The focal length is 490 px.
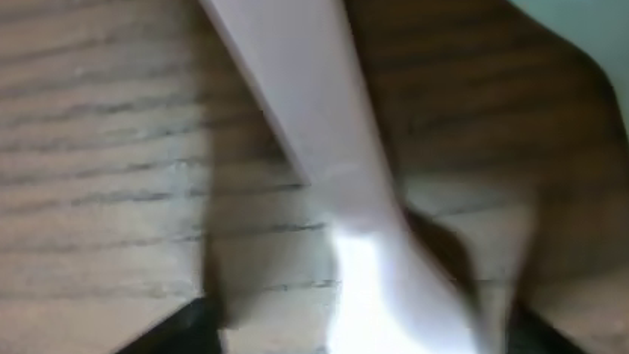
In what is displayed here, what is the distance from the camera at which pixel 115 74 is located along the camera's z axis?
0.077 m

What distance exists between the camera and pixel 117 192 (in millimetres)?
89

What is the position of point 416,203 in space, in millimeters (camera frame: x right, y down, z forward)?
(17, 4, 82)

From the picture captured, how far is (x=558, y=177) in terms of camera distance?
7.6cm

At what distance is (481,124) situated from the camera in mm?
73

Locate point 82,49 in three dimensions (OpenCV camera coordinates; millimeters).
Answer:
(-34, -19, 76)

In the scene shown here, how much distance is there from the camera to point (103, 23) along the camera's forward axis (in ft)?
0.240

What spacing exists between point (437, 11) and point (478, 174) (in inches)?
1.07

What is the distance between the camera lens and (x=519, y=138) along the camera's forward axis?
0.241ft

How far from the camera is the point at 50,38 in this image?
7.5cm

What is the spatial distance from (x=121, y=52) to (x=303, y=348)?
6.7 centimetres

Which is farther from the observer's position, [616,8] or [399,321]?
[399,321]

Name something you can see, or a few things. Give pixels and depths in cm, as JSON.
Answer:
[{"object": "fork", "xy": [322, 152], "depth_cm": 7.6}]

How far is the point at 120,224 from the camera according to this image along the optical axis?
9.3 cm

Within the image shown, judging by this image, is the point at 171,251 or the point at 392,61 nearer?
the point at 392,61

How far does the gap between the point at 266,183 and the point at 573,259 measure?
56 millimetres

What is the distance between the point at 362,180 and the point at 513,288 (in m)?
0.037
